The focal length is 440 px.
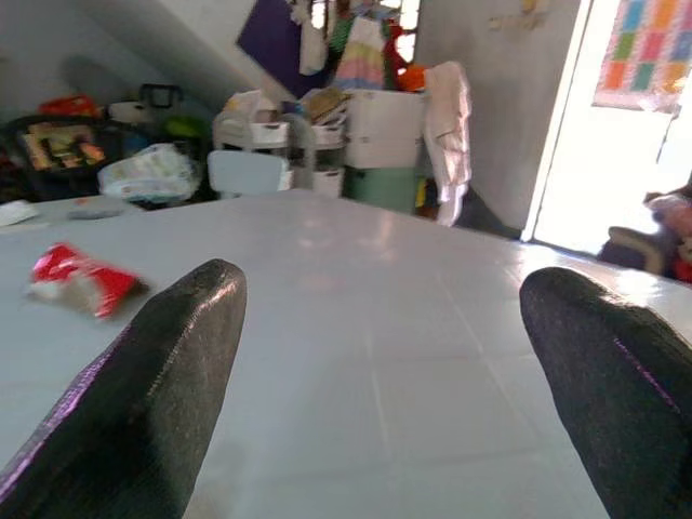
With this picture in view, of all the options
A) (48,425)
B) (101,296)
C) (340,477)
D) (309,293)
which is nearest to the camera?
(48,425)

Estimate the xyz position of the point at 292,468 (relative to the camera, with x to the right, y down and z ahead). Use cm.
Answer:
(-3.0, 12.6, 25.3)

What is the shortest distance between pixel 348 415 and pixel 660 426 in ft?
0.844

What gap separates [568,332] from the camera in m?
0.084

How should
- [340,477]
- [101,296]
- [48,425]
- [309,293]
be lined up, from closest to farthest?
[48,425] → [340,477] → [101,296] → [309,293]

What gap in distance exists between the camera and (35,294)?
42.2 centimetres

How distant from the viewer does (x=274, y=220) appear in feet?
2.788

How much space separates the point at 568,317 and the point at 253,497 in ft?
0.689

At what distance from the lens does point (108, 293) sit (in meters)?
0.397

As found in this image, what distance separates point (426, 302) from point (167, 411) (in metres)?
0.447

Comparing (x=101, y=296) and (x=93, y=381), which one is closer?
(x=93, y=381)

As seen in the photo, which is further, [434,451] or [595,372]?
[434,451]

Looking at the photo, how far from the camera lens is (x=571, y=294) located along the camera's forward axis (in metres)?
0.086

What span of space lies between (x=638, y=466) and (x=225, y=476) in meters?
0.227

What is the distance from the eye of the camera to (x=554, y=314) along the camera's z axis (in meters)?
0.089

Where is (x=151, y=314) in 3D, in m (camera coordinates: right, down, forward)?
(-0.033, 0.011, 0.075)

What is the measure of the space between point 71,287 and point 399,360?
0.309 meters

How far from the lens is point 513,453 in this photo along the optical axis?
0.278 metres

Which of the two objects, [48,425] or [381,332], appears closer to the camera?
[48,425]

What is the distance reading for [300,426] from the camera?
0.286 m

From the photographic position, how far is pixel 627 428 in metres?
0.068

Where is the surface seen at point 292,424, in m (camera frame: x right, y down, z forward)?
(-0.034, 0.114, 0.287)

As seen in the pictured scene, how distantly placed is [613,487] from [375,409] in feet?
0.815
